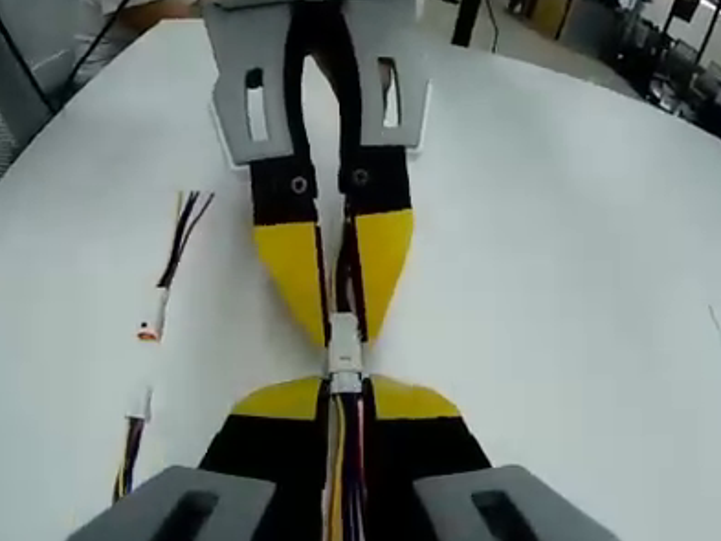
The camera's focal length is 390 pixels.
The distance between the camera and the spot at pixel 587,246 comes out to 24.7 centimeters.
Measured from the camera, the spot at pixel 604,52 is 343.1 centimeters away.
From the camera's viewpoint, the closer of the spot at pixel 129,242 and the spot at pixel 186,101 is the spot at pixel 129,242.
